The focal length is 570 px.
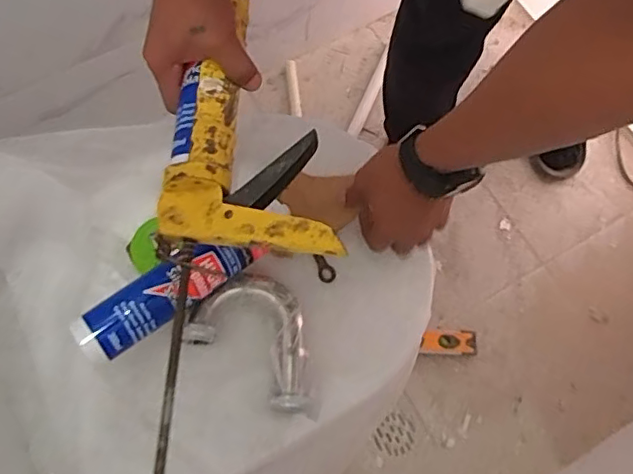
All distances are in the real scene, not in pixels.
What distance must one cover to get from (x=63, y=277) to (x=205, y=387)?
0.177m

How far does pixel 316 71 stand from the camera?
3.638 ft

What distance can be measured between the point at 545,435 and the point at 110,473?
0.698 m

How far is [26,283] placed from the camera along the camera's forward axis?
1.808 ft

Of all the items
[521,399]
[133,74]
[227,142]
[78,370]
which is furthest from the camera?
[521,399]

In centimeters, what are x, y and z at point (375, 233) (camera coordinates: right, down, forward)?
(5.6, -0.5, 56.1)

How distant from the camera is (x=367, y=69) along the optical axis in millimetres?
1116

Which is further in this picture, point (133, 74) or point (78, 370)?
point (133, 74)

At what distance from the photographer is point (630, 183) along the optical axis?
3.482 ft

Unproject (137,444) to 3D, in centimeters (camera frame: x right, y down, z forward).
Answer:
(-16.3, 18.5, 53.7)

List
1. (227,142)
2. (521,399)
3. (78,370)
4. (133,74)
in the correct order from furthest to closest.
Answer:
(521,399), (133,74), (78,370), (227,142)

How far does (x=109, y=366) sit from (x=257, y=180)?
0.843ft

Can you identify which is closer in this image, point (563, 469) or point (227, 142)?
point (227, 142)

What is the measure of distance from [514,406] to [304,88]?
66.7 cm

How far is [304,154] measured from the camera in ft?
1.449

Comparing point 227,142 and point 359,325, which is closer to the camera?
point 227,142

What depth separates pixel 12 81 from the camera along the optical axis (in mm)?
789

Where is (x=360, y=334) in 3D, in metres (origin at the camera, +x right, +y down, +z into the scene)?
(0.043, 0.094, 0.586)

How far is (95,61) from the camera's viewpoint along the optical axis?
83.4cm

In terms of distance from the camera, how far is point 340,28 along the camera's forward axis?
1109 millimetres

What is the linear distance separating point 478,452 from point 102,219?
68.6 cm

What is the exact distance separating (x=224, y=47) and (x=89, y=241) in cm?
25.8

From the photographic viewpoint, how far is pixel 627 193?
3.468 feet
